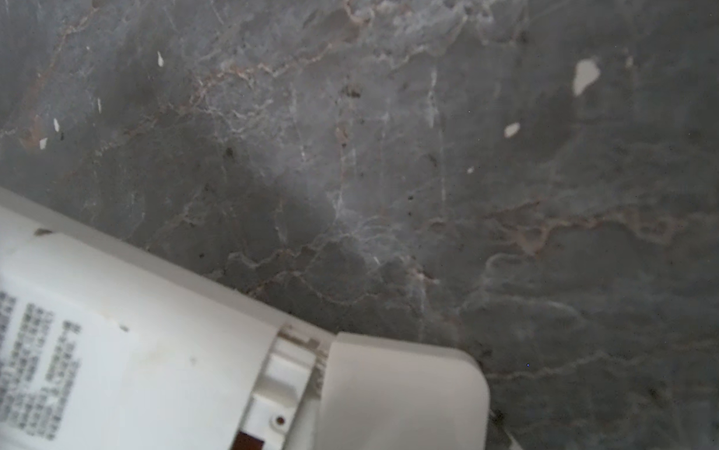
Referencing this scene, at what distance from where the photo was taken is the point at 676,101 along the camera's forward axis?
0.069 metres

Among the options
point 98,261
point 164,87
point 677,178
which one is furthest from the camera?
point 164,87

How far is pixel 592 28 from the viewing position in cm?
7.6

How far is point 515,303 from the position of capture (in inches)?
3.34

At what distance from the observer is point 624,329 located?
0.074 meters

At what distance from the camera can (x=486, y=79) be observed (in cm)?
8.7

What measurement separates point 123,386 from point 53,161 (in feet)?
0.462

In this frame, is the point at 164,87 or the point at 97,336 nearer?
the point at 97,336

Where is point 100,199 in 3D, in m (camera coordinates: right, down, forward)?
(-0.103, -0.009, 0.169)

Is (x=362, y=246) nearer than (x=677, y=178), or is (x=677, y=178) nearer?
(x=677, y=178)

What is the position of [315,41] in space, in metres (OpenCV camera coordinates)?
(-0.011, -0.046, 0.111)

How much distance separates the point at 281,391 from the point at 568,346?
0.064m

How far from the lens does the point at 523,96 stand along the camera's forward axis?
0.083m

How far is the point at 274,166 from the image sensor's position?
0.120 meters

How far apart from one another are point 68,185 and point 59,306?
11.5 centimetres

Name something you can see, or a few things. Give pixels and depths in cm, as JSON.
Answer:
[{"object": "remote control", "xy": [162, 366], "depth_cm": 8.6}, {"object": "table", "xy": [585, 208], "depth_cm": 7.7}]

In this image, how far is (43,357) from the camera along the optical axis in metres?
0.088

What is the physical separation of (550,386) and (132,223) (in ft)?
0.505
